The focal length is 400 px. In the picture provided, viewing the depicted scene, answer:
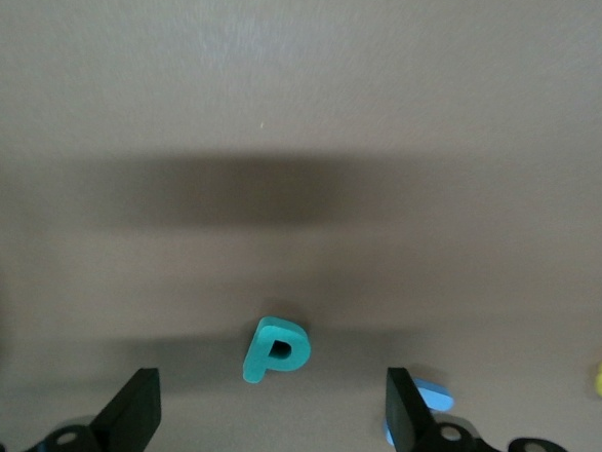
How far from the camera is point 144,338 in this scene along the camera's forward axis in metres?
0.178

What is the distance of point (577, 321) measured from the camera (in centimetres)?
19.8

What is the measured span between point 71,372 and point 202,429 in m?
0.068

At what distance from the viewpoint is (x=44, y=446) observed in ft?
0.331

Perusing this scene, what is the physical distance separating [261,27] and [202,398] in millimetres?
165

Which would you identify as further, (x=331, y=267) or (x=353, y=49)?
(x=331, y=267)

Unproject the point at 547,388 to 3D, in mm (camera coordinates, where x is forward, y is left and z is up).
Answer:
(209, -130, -86)

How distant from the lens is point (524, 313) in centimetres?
19.4

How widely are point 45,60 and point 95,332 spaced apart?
112 mm

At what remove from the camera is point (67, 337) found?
173 millimetres

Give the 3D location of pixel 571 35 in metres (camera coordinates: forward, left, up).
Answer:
(0.159, -0.108, 0.076)

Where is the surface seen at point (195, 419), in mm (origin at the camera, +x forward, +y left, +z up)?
(193, 52, -95)

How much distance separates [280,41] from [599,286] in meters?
0.188

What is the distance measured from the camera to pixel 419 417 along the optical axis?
0.115 meters

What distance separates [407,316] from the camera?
188 mm

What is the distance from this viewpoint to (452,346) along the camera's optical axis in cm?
19.6

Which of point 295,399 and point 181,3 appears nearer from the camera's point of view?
point 181,3

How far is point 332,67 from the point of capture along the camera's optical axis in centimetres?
15.3

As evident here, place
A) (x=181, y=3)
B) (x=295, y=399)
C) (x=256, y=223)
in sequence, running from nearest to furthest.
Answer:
1. (x=181, y=3)
2. (x=256, y=223)
3. (x=295, y=399)

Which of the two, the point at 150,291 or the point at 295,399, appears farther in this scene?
the point at 295,399

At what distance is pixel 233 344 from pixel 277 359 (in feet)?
0.071

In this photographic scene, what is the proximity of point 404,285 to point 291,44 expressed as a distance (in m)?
0.113

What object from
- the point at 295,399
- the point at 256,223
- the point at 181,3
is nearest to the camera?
the point at 181,3
